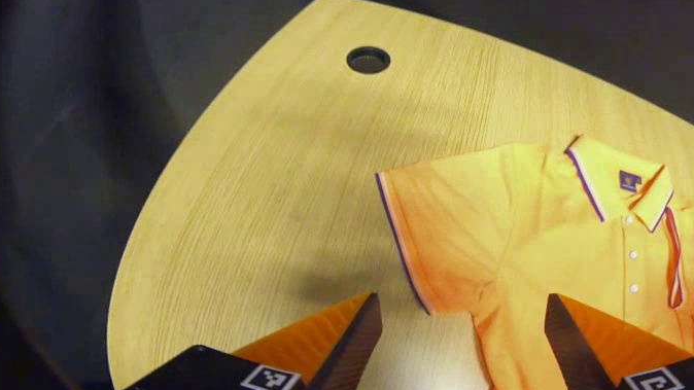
Which one's further back, the spot at <228, 292> or the spot at <436, 44>?
The spot at <436, 44>, by depth.

Which one's further back, the spot at <606, 242> or the spot at <350, 30>?
The spot at <350, 30>, by depth.

Estimate the distance that separates the spot at <350, 30> and the spot at <596, 223>.
Estimated: 43.9 cm.

What's the z-distance of the spot at <596, 223> from the camera?
Close to 28.4 cm.

Please tell me the depth of the spot at <412, 176> as seen from the camera.
The spot at <412, 176> sits about 32.3 cm away.

